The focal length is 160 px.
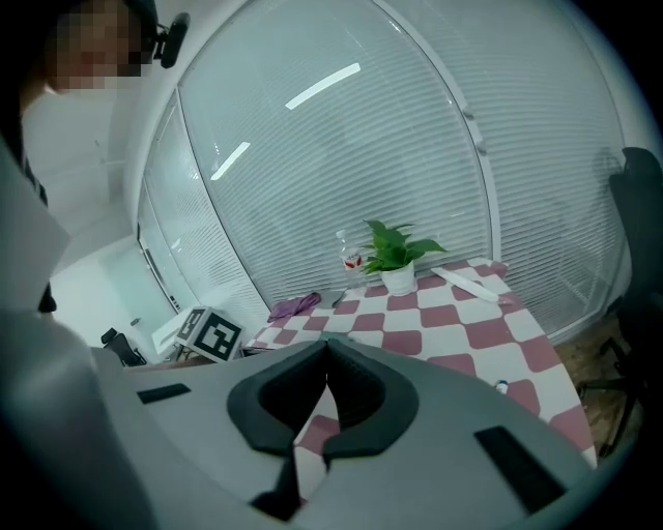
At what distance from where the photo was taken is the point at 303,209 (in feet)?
1.910

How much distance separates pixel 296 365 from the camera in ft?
0.230

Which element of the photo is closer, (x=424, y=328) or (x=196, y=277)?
(x=424, y=328)

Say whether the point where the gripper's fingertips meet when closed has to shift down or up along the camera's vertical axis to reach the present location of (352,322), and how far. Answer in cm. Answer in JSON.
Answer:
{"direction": "down", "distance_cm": 11.7}

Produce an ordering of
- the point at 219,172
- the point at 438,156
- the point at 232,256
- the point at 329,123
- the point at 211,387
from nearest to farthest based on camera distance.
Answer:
the point at 211,387 < the point at 438,156 < the point at 329,123 < the point at 219,172 < the point at 232,256

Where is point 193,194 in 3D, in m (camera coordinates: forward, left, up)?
(0.732, 0.842, 0.419)

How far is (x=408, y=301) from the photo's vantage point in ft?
1.293

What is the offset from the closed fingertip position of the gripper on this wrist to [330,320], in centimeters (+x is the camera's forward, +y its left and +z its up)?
(36.2, -1.0, -13.0)

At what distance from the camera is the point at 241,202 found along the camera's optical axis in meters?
0.657

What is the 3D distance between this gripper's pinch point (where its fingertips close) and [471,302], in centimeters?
38.0

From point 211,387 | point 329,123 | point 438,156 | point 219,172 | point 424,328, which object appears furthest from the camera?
point 219,172

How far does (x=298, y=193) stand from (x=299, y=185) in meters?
0.028

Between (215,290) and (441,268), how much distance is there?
55.89 inches

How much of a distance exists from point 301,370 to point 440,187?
1.832ft

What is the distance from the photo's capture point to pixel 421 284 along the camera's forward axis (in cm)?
43.6

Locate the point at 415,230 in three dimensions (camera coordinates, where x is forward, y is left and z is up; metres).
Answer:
(0.471, -0.283, 0.105)

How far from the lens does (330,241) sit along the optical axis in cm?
60.0

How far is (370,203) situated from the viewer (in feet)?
1.619

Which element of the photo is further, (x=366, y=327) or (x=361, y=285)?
(x=361, y=285)

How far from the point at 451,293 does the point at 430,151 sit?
414mm

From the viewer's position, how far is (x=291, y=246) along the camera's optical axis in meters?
0.672

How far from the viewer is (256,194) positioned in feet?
2.019

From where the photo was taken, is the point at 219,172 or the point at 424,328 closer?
the point at 424,328

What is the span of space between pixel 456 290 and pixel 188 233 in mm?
1521

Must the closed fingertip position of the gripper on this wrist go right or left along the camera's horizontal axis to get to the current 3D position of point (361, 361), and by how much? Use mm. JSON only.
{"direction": "right", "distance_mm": 23}

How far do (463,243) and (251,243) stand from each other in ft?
2.974

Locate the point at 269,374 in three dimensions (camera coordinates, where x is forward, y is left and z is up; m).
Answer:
(0.057, 0.026, -0.049)
